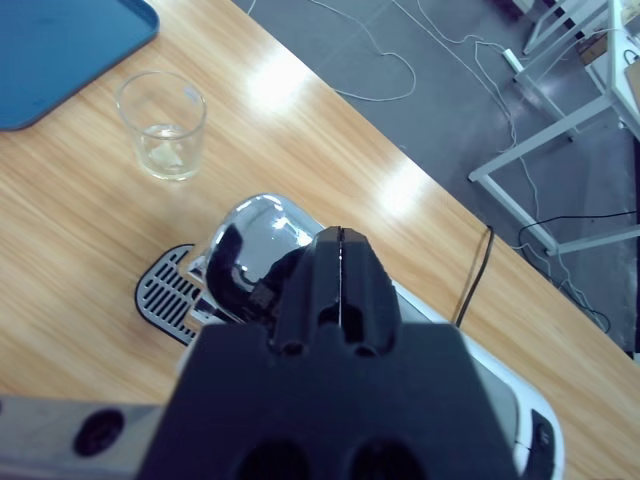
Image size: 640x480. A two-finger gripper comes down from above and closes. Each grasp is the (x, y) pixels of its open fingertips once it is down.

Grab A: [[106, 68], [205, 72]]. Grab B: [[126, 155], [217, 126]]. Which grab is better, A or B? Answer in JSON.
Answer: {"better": "B", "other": "misses"}

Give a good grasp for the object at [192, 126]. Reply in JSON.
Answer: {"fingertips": [[109, 119], [214, 124]]}

